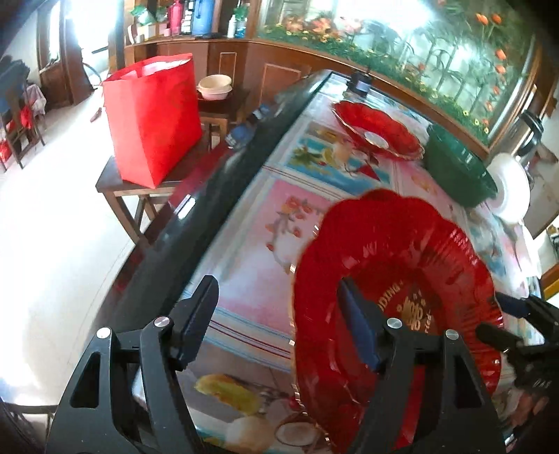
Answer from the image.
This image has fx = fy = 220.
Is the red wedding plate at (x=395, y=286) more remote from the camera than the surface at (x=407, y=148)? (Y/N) N
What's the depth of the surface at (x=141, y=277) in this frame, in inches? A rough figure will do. 5 inches
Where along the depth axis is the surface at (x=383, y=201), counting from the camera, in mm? 141 millimeters
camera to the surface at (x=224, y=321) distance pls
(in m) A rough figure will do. 0.12 meters
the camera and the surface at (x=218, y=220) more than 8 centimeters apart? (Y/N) Y
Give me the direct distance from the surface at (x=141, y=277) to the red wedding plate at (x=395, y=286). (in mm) 183 millimeters
